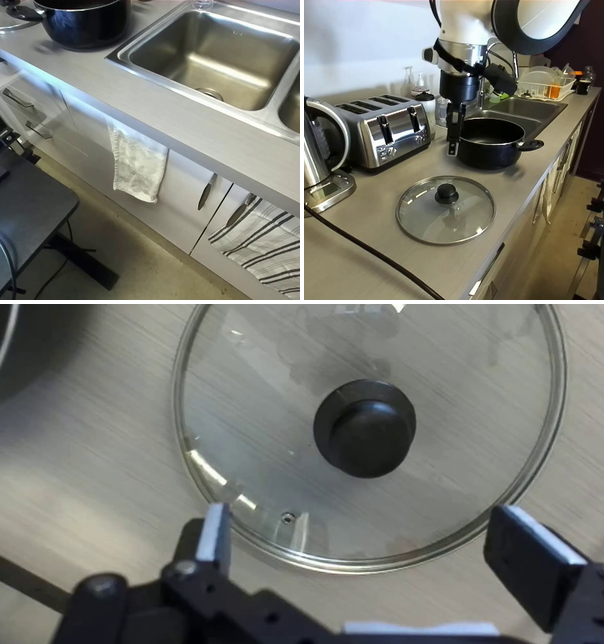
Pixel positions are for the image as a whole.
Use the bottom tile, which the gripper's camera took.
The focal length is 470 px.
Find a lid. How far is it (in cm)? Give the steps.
Location: (268, 421)
Endpoints: (172, 404), (563, 404)
Span in the image = 563 - 172 = 391 px
Physical span ≈ 25.2 cm
Distance from the camera = focal length × physical span / span in the image = 470 × 25.2 / 391 = 30.3 cm
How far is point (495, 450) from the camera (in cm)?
31.5
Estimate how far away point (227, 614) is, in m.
0.09
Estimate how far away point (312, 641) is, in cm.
8.6
